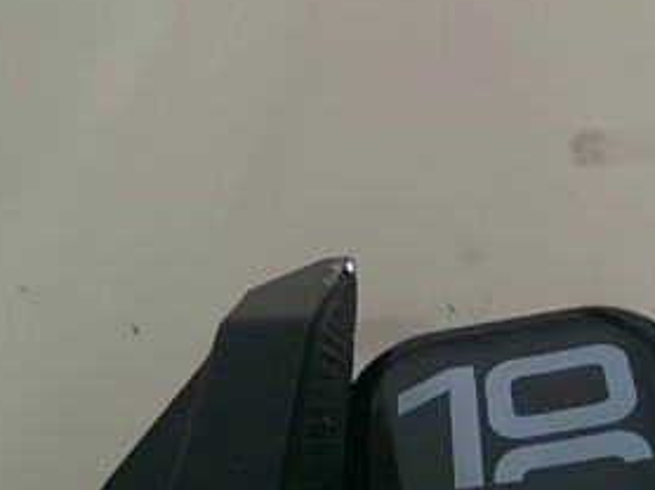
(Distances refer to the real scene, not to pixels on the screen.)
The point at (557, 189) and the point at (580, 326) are 6.3 cm apart.
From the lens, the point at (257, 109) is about 18.0 cm away.
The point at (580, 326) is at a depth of 9.4 cm.
